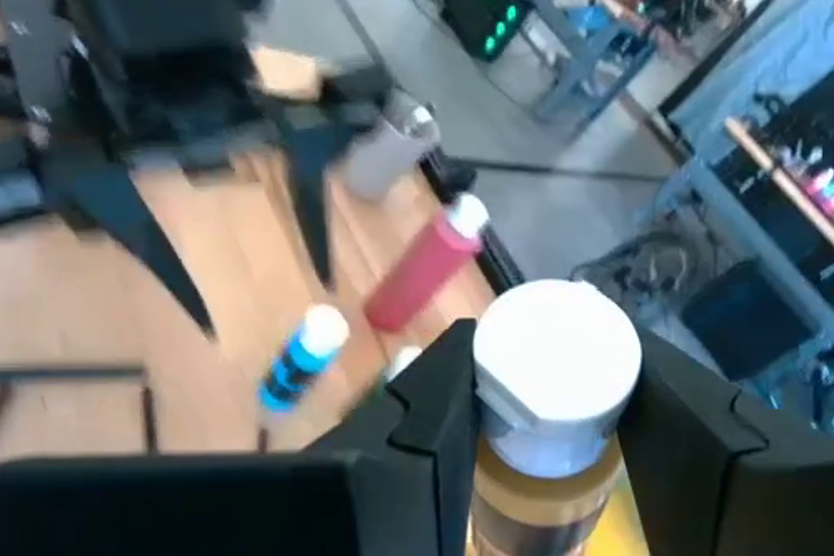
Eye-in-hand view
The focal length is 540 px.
Judging by the image, how wide do you think the white cap near column 326, row 329 is? Use centimetres. Return JSON. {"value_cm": 3.3}
Range to the white cap near column 326, row 329? Use centimetres. Return JSON. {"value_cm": 37.0}
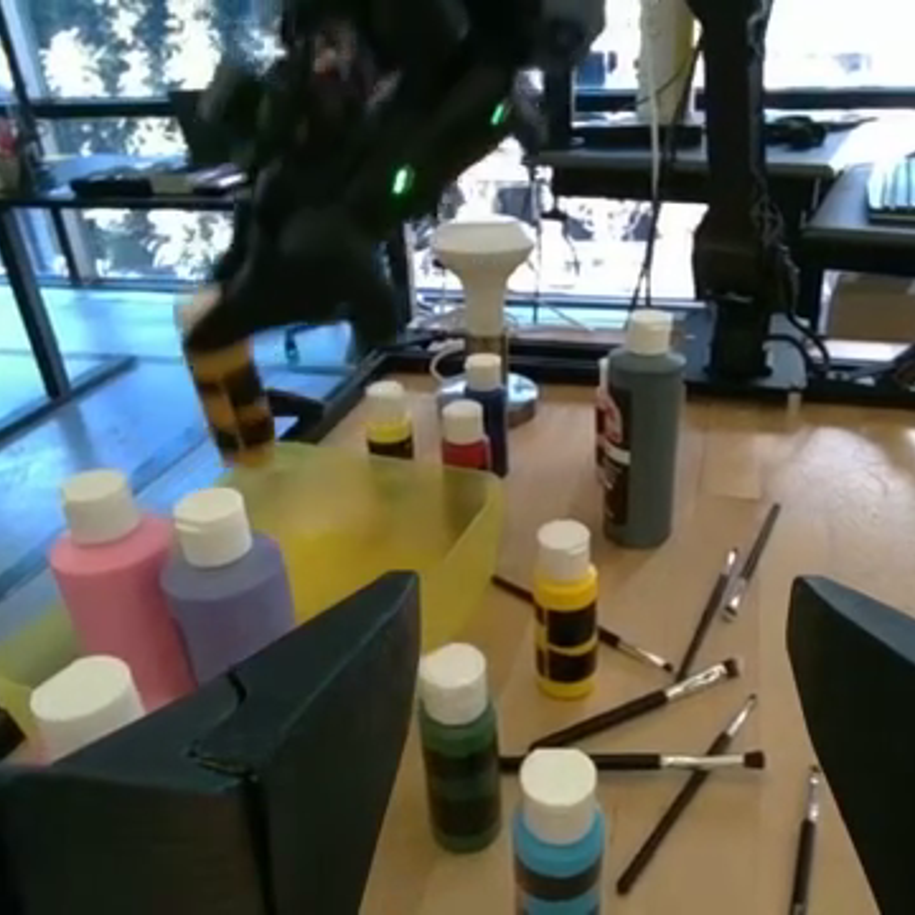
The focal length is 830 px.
Judging by the image, how wide do you think the small paint bottle near column 453, row 695 is? Use centimetres. Return JSON. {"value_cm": 3.2}
Range to the small paint bottle near column 453, row 695? Use centimetres. Return JSON. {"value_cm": 33.0}
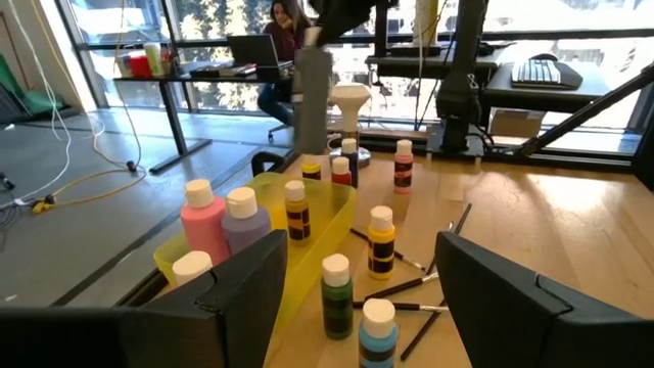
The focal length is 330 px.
Range to the small red paint bottle near column 341, row 175? Use centimetres. Return JSON. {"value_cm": 55.8}
